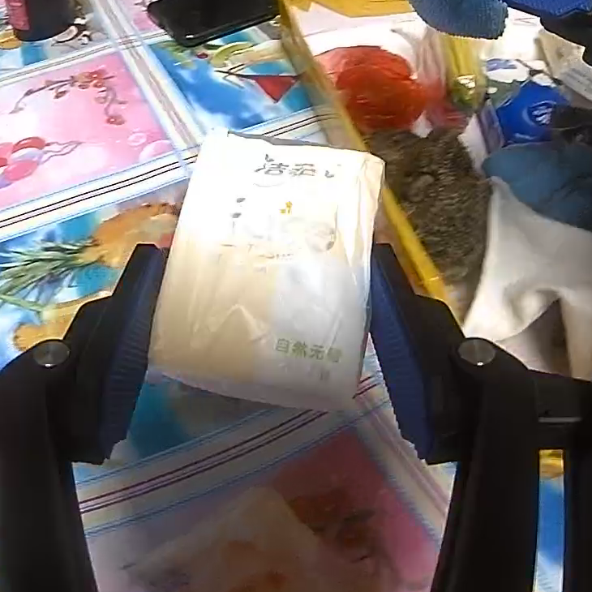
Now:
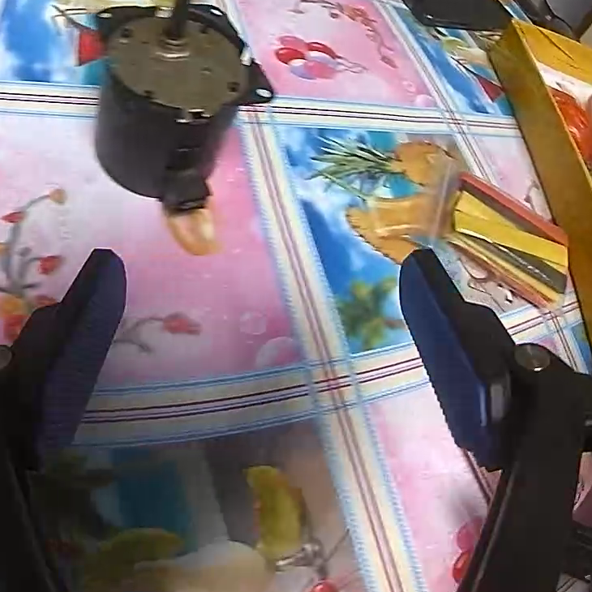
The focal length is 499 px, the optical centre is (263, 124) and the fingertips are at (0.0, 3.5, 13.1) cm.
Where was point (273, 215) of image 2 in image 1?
out of view
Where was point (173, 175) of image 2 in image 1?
out of view
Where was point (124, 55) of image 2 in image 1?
out of view
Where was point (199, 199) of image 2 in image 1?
out of view
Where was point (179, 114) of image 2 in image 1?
out of view
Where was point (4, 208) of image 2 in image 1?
out of view
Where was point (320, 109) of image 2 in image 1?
[8, 218]
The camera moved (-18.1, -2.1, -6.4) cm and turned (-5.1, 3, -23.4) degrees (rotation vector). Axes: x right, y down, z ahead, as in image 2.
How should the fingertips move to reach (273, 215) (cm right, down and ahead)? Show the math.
Same point in image 1: out of view, so can't triangulate
Depth by eye ≈ 22.7 cm
Right of the camera = (x - centre x) * depth / focal length = (273 - 263) * 22.7 / 499 = 0.5 cm
Down from the camera = (y - centre y) * depth / focal length = (215 - 124) * 22.7 / 499 = 4.1 cm
From the fingertips = (right, down, depth) - fingertips = (0.5, 4.1, 22.7) - (0.0, 3.5, 13.1) = (0.5, 0.6, 9.6) cm
Would the fingertips close on that exact spot? no
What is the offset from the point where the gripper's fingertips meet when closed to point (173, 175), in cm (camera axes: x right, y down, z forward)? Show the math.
Same point in image 1: out of view, so can't triangulate
Depth by eye ≈ 19.7 cm
Right of the camera = (x - centre x) * depth / focal length = (173 - 263) * 19.7 / 499 = -3.6 cm
Down from the camera = (y - centre y) * depth / focal length = (175 - 124) * 19.7 / 499 = 2.0 cm
From the fingertips = (right, down, depth) - fingertips = (-3.6, 2.0, 19.7) - (0.0, 3.5, 13.1) = (-3.6, -1.5, 6.6) cm
Would the fingertips close on that exact spot? no
